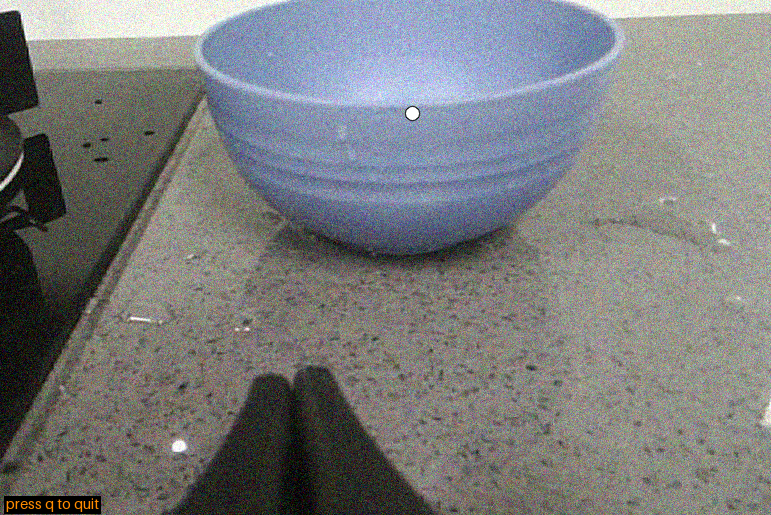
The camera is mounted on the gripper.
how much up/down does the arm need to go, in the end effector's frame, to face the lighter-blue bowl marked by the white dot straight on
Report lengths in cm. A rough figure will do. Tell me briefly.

Move 3 cm up.

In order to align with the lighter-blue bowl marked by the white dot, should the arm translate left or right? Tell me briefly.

Right, as far as I can tell.

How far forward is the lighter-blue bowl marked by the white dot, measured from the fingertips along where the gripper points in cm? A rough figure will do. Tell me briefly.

Approximately 10 cm.

